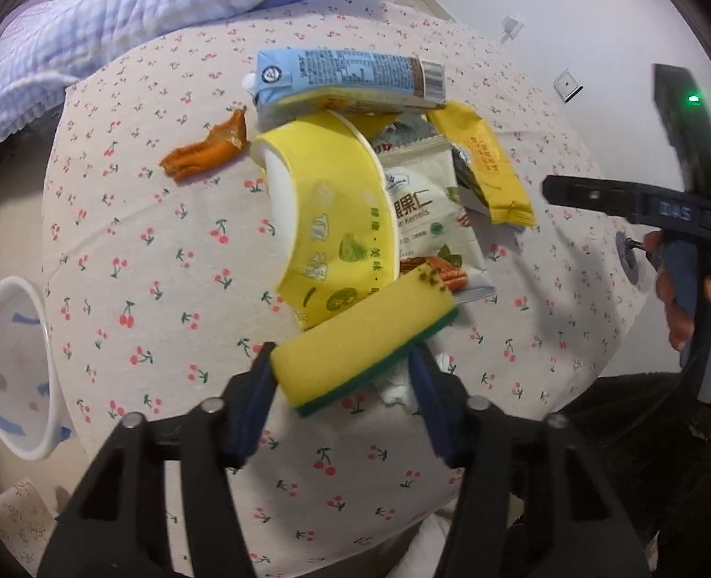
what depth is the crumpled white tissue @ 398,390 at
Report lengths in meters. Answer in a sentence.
The crumpled white tissue @ 398,390 lies at roughly 0.159 m from the camera.

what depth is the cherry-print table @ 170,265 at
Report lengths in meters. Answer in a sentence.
The cherry-print table @ 170,265 lies at roughly 0.156 m from the camera.

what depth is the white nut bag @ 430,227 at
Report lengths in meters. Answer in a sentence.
The white nut bag @ 430,227 lies at roughly 0.149 m from the camera.

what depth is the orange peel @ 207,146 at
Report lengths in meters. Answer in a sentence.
The orange peel @ 207,146 lies at roughly 0.165 m from the camera.

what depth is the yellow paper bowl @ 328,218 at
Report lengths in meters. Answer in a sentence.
The yellow paper bowl @ 328,218 lies at roughly 0.124 m from the camera.

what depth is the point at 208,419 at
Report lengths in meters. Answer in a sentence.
The point at 208,419 lies at roughly 0.066 m from the camera.

